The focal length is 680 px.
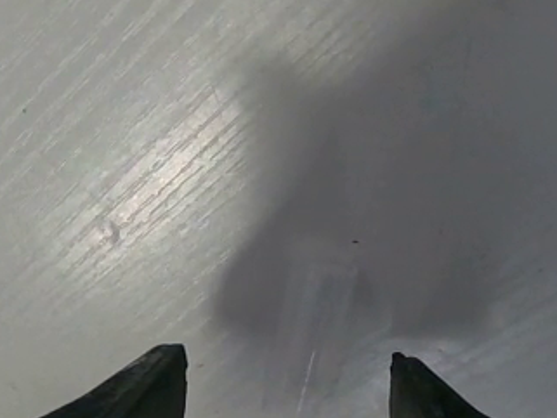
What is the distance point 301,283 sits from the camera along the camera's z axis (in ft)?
0.52

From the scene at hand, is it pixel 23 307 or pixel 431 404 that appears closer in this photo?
pixel 431 404

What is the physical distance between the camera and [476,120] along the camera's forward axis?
0.14 m

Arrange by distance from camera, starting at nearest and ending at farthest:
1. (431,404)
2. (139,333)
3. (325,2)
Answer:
(431,404), (325,2), (139,333)

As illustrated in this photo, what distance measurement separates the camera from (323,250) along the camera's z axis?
15.5cm

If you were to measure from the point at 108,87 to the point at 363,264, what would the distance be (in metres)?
0.07

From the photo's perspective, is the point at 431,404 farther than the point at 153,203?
No

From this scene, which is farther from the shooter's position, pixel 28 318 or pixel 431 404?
pixel 28 318

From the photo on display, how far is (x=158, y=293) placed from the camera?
16.5cm

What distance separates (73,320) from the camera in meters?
0.17

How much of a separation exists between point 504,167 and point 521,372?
0.05 m

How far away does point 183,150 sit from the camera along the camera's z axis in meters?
0.15

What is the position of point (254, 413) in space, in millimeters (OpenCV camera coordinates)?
(-6, 53, 171)

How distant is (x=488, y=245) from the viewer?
148mm

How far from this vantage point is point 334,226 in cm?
15.3

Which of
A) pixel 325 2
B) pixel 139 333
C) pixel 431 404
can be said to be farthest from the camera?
pixel 139 333

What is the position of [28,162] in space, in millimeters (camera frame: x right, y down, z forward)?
(-57, -10, 161)

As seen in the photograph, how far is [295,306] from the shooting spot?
16.0 cm

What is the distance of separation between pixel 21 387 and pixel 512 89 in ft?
0.47

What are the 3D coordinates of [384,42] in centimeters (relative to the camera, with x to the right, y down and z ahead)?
(2.1, -3.3, 14.1)

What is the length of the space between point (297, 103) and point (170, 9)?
32 mm

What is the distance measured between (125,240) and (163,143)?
0.084ft

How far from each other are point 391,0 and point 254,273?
0.07m
